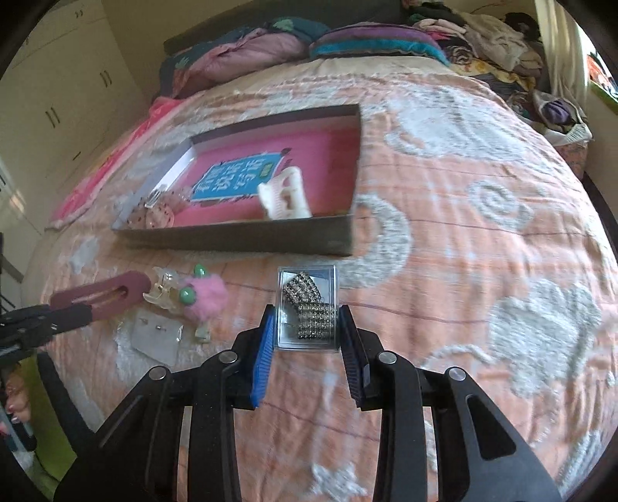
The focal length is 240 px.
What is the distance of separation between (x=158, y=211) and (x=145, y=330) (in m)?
0.139

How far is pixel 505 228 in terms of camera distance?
154 mm

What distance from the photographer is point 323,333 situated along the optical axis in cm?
10.6

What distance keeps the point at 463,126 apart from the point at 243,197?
337 millimetres

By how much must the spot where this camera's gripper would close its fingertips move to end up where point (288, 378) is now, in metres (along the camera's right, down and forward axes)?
(-0.013, 0.043, 0.007)

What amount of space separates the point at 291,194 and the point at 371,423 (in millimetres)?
176

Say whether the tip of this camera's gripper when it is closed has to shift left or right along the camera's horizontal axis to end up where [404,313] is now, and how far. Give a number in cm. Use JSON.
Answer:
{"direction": "right", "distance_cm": 6.2}

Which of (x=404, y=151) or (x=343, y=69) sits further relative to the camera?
(x=343, y=69)

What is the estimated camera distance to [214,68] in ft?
2.974

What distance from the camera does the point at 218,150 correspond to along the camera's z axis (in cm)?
35.2

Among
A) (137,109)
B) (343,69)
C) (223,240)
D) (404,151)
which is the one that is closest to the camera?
(223,240)

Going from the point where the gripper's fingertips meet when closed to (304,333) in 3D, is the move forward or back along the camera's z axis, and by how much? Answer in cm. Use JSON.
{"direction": "back", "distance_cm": 2.5}

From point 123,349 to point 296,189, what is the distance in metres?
0.231

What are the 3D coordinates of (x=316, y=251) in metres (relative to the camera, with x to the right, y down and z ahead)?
(0.007, -0.001, 0.180)

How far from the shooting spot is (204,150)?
0.366 metres

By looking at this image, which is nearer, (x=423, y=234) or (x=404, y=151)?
(x=423, y=234)

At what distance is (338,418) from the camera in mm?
114

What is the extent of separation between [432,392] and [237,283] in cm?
16.0

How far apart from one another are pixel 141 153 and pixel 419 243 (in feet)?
2.501

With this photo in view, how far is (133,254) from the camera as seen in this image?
0.244m

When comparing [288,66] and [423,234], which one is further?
[288,66]

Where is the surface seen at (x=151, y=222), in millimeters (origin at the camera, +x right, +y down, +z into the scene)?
(-181, -36, 232)

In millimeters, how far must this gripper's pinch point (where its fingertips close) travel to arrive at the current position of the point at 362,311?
40

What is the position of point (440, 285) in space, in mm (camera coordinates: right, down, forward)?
(91, 22, 144)

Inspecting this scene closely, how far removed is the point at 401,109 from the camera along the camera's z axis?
0.326 m

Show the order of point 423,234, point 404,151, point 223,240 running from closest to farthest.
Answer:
point 423,234 → point 223,240 → point 404,151

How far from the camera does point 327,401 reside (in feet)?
0.401
